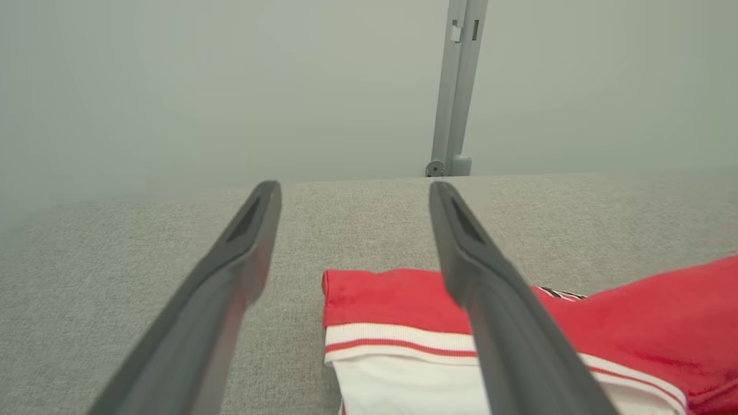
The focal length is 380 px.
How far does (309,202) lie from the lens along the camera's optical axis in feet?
1.235

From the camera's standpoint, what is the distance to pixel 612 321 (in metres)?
0.209

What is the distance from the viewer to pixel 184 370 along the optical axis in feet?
0.194

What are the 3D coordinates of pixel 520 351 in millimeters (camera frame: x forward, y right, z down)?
(67, 25, 24)

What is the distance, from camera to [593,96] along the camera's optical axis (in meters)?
0.726

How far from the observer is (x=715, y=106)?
2.522 ft

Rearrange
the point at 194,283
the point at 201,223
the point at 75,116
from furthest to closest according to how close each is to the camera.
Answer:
the point at 75,116, the point at 201,223, the point at 194,283

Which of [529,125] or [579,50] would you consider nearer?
[579,50]

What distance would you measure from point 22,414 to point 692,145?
110.8 centimetres

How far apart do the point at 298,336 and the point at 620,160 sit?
2.738 feet

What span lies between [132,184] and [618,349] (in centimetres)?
76.8

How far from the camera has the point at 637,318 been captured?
206mm

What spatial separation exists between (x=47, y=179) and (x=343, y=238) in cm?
68.7

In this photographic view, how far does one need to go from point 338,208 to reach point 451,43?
42.9cm

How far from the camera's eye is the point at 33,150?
623 millimetres

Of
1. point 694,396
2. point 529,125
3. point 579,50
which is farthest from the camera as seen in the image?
point 529,125

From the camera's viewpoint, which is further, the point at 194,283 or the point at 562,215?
the point at 562,215

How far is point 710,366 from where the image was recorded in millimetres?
186

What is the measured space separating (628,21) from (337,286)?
75.2 centimetres

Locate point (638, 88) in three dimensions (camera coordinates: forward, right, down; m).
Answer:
(0.727, 0.522, -0.231)

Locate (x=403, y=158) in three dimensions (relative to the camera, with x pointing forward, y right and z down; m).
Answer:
(0.739, 0.068, -0.099)

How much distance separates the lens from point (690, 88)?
0.741 metres

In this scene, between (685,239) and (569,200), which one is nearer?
(685,239)
